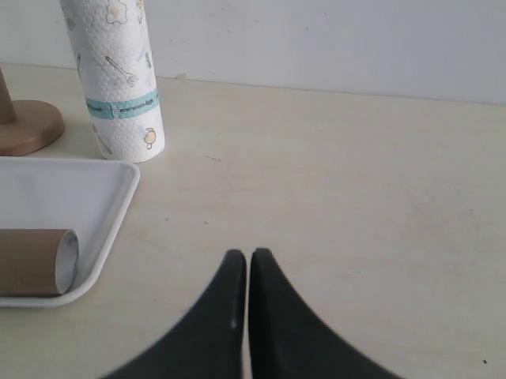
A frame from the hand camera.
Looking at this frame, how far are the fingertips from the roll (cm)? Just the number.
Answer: 34.4
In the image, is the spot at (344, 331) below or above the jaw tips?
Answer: below
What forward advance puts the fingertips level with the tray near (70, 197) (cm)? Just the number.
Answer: 27.7
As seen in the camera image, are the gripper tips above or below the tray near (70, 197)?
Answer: below
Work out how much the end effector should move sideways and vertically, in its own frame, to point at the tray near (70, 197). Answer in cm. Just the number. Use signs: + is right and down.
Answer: (-18.6, 9.6)
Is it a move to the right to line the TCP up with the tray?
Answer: no
